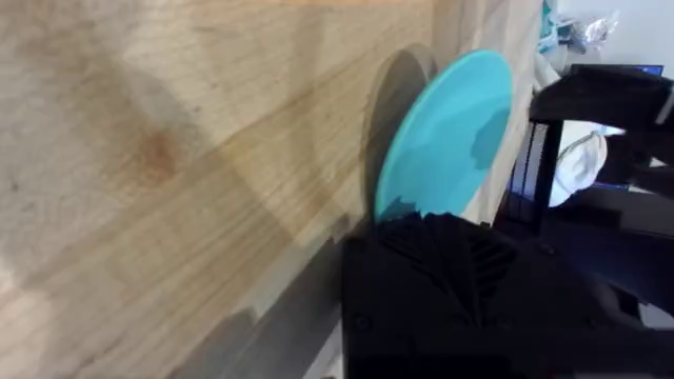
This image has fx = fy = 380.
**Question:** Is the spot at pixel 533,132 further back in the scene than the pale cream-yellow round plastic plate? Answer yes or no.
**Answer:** not in this picture

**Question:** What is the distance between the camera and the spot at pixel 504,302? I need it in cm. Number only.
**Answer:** 11.7

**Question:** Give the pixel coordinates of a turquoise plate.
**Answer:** 448,132

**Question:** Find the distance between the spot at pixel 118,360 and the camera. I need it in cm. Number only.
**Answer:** 8.2

